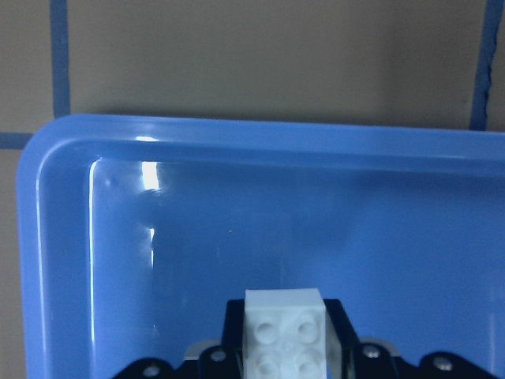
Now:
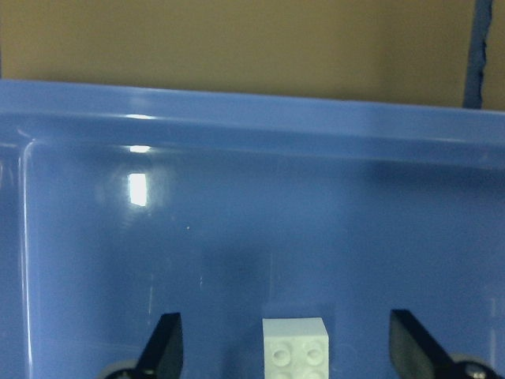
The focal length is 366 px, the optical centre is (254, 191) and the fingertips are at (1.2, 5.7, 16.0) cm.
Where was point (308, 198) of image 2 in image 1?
[321, 203]
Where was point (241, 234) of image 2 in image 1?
[262, 234]
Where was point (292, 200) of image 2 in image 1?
[307, 205]
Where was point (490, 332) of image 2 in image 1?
[489, 315]
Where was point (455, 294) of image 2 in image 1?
[457, 283]
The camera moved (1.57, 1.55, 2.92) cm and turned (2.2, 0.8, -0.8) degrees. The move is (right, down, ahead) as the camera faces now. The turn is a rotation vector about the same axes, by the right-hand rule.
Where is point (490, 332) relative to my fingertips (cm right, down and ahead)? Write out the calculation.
In image 1: (489, 315)
Lens distortion: small
Corrected for the turn = (489, 315) rotated by (-2.2, -0.8, 0.8) degrees = (483, 333)
Parallax in x = 483 - 490 = -7 px, too small to triangulate
Estimated depth ≈ 19.9 cm
Right of the camera = (x - centre x) * depth / focal length = (490 - 254) * 19.9 / 366 = 12.8 cm
Down from the camera = (y - centre y) * depth / focal length = (332 - 191) * 19.9 / 366 = 7.7 cm
Offset = (right, down, depth) - fingertips = (12.8, 7.7, 19.9) - (1.2, 5.7, 16.0) = (11.6, 2.0, 3.9) cm
Would closing now pinch that exact spot? no
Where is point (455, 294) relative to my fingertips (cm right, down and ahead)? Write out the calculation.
In image 1: (457, 283)
Lens distortion: small
Corrected for the turn = (457, 283) rotated by (-2.2, -0.8, 0.8) degrees = (451, 300)
Parallax in y = 300 - 294 = 6 px, too small to triangulate
Estimated depth ≈ 19.6 cm
Right of the camera = (x - centre x) * depth / focal length = (455 - 254) * 19.6 / 366 = 10.8 cm
Down from the camera = (y - centre y) * depth / focal length = (294 - 191) * 19.6 / 366 = 5.5 cm
Offset = (right, down, depth) - fingertips = (10.8, 5.5, 19.6) - (1.2, 5.7, 16.0) = (9.6, -0.2, 3.6) cm
Would closing now pinch that exact spot? no
